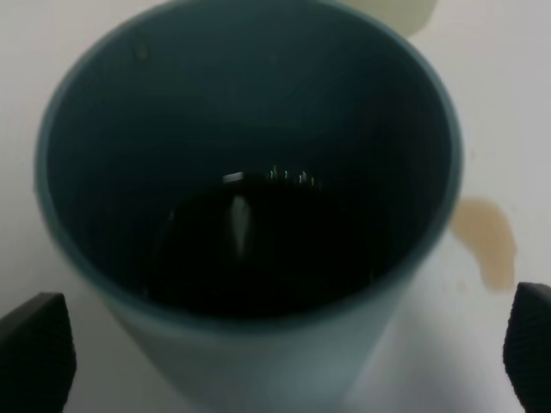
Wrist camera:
Operator: Depth reading at pixel (34,120) in m? Reply in plain English.
Robot: The camera is separated from pixel (34,120) by 0.196 m.
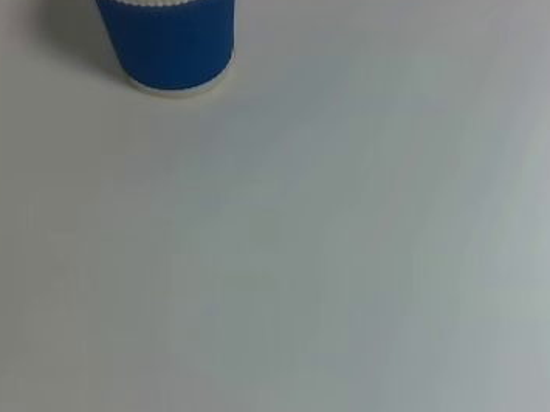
Operator: Depth reading at pixel (206,312) in m? Reply in plain English.
Robot: The camera is separated from pixel (206,312) by 0.388 m.
